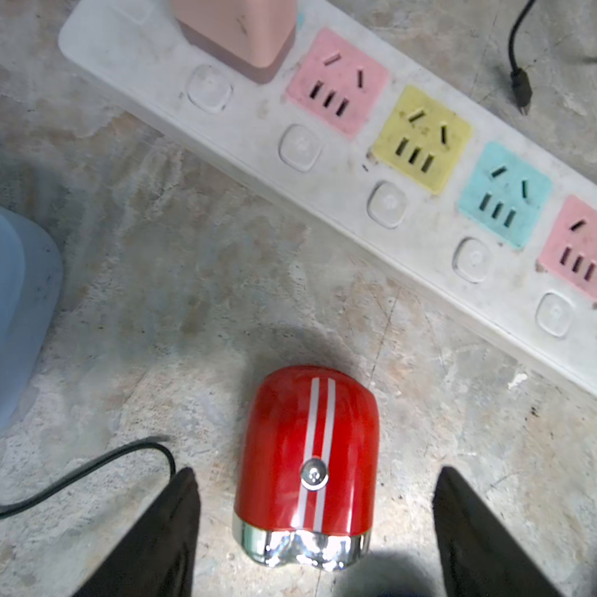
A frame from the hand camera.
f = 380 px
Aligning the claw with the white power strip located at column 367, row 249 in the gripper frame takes 21 millimeters right and 23 millimeters up.
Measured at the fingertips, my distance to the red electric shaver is 53 millimeters.
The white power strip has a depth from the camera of 157 millimeters.
